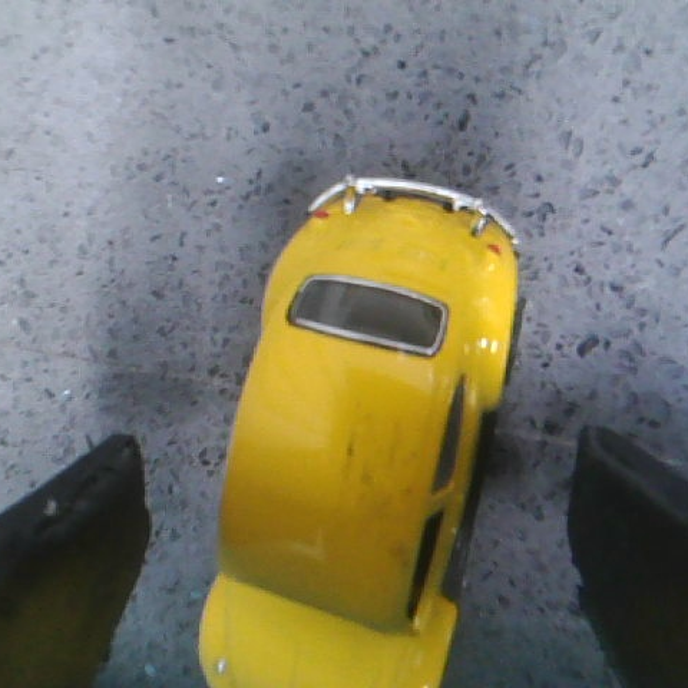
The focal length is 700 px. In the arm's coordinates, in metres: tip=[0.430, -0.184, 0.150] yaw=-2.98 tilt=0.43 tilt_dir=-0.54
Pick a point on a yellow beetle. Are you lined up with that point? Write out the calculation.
Yellow beetle: at (374, 380)
Spot straight below the gripper: (349, 516)
Gap right in the image ≈ 0.005 m
Gap up in the image ≈ 0.024 m
Image right, in the arm's axes = (cos(yaw), sin(yaw)) = (cos(-2.98), sin(-2.98)) = (-0.987, -0.161)
Image up, in the arm's axes = (-sin(yaw), cos(yaw)) = (0.161, -0.987)
Move = gap right × image right + gap up × image up = 0.005 × (-0.987, -0.161) + 0.024 × (0.161, -0.987) = (-0.001, -0.024) m
New position = tip + move = (0.430, -0.184) + (-0.001, -0.024) = (0.429, -0.208) m
Distance to move = √((-0.001)² + (-0.024)²) = 0.024 m
Lined up (within 0.02 m)? 0.024 ≥ 0.02, so no
